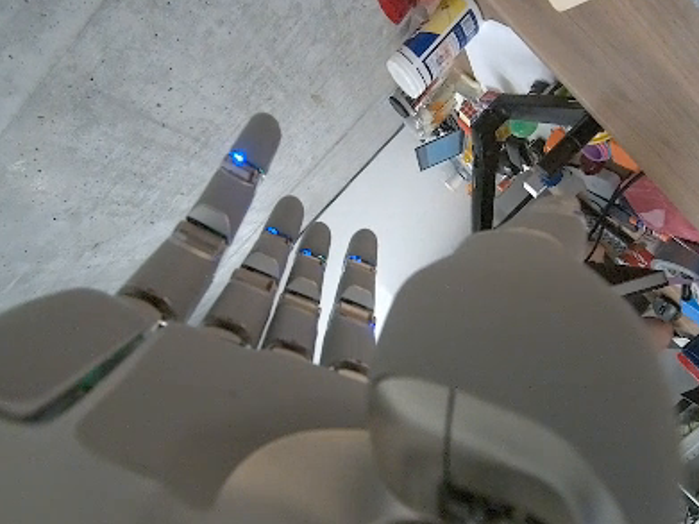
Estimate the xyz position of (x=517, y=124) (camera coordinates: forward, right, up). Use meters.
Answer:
(0.996, 0.429, 0.324)

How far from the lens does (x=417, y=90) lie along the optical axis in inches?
36.13

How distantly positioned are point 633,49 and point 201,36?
0.61 metres

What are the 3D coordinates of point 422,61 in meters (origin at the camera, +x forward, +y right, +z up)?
(0.876, 0.165, 0.413)

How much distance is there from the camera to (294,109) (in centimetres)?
109.9

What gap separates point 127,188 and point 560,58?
0.79 meters

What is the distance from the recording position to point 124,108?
636 mm

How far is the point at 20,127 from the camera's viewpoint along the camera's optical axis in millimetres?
531

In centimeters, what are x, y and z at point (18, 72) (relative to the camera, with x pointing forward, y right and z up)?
(47.7, -39.2, 20.8)

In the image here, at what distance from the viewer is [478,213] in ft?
3.10

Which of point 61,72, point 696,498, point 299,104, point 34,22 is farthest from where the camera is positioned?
point 696,498

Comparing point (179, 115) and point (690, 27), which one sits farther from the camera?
point (179, 115)

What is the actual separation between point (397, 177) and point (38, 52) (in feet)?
6.75

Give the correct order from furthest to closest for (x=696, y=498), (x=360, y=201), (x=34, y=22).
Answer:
(x=360, y=201) → (x=696, y=498) → (x=34, y=22)

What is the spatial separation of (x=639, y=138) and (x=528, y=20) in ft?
0.69

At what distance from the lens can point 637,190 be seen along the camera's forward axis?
0.77m

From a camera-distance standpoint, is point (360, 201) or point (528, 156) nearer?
point (528, 156)

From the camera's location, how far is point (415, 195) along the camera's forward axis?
7.965 ft

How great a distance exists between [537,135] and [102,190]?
0.99m

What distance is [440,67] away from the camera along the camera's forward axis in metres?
0.90

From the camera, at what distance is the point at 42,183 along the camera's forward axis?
63.1 centimetres

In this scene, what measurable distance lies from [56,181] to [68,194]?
0.147ft

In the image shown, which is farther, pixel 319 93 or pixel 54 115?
pixel 319 93
